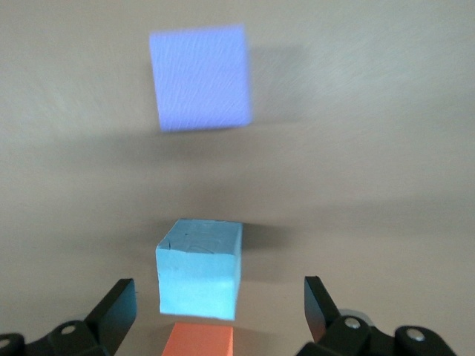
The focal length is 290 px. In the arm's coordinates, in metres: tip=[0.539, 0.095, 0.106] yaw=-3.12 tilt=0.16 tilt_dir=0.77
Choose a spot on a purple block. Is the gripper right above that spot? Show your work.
Purple block: pixel (200, 77)
Spot straight below the gripper: (232, 243)
Error right in the picture ~ -0.016 m
Error up in the picture ~ 0.117 m
Picture right, in the arm's axes = (cos(yaw), sin(yaw)) = (cos(-3.12), sin(-3.12)) = (-1.000, -0.022)
Picture up, in the arm's axes = (-sin(yaw), cos(yaw)) = (0.022, -1.000)
Move = error right * picture right + error up * picture up = -0.016 * (-1.000, -0.022) + 0.117 * (0.022, -1.000) = (0.019, -0.117) m
Goal = tip + move = (0.539, 0.095) + (0.019, -0.117) = (0.558, -0.022) m
Distance to move = sqrt(0.019**2 + (-0.117)**2) = 0.119 m
Lined up (within 0.02 m)? 0.119 >= 0.02, so no
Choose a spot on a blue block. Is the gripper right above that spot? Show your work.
Blue block: pixel (200, 271)
Spot straight below the gripper: (232, 243)
Error right in the picture ~ -0.023 m
Error up in the picture ~ -0.017 m
Picture right, in the arm's axes = (cos(yaw), sin(yaw)) = (cos(-3.12), sin(-3.12)) = (-1.000, -0.022)
Picture up, in the arm's axes = (-sin(yaw), cos(yaw)) = (0.022, -1.000)
Move = error right * picture right + error up * picture up = -0.023 * (-1.000, -0.022) + (-0.017) * (0.022, -1.000) = (0.023, 0.018) m
Goal = tip + move = (0.539, 0.095) + (0.023, 0.018) = (0.562, 0.113) m
Distance to move = sqrt(0.023**2 + 0.018**2) = 0.029 m
Lined up (within 0.02 m)? 0.029 >= 0.02, so no
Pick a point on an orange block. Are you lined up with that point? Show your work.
Orange block: pixel (197, 341)
Spot straight below the gripper: (232, 243)
Error right in the picture ~ -0.044 m
Error up in the picture ~ -0.128 m
Picture right, in the arm's axes = (cos(yaw), sin(yaw)) = (cos(-3.12), sin(-3.12)) = (-1.000, -0.022)
Picture up, in the arm's axes = (-sin(yaw), cos(yaw)) = (0.022, -1.000)
Move = error right * picture right + error up * picture up = -0.044 * (-1.000, -0.022) + (-0.128) * (0.022, -1.000) = (0.041, 0.129) m
Goal = tip + move = (0.539, 0.095) + (0.041, 0.129) = (0.580, 0.224) m
Distance to move = sqrt(0.041**2 + 0.129**2) = 0.135 m
Lined up (within 0.02 m)? 0.135 >= 0.02, so no
